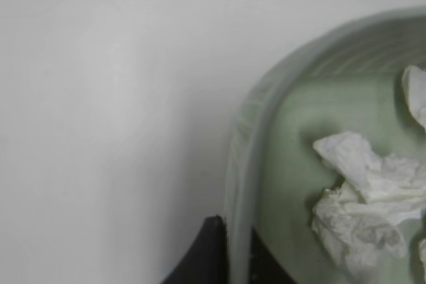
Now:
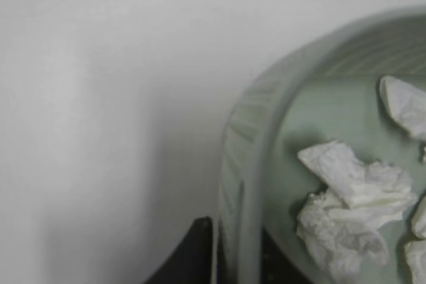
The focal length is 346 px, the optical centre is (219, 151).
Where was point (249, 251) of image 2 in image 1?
on the gripper
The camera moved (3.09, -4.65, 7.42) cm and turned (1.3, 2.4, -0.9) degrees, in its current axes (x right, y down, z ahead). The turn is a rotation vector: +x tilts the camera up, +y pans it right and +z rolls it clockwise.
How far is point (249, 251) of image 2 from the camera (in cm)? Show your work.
Same point in image 1: it moves with the camera, so can't triangulate
Estimated depth ~ 9.6 cm
